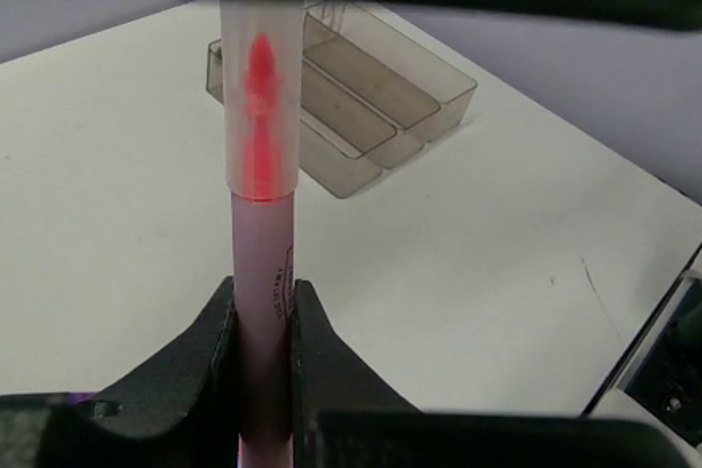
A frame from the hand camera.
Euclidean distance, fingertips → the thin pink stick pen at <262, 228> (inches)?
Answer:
1.9 inches
